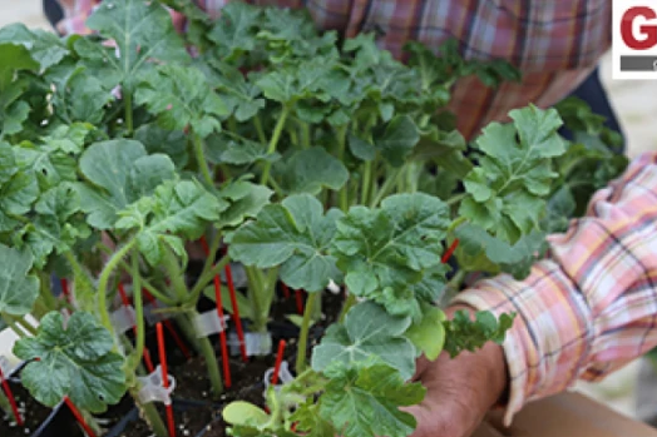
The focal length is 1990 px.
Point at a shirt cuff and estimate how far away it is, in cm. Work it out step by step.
Pixel: (537, 331)
Endpoints: (533, 267), (548, 395)
Size in the image = sqrt((548 - 533)^2 + (395 - 267)^2) = 129 px
Actual size: about 7.5 cm
Distance from the camera = focal length * actual size / size in the image = 1990 * 7.5 / 129 = 115.7 cm
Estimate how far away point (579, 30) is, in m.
1.262
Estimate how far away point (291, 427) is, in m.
1.006
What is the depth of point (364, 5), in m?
1.267
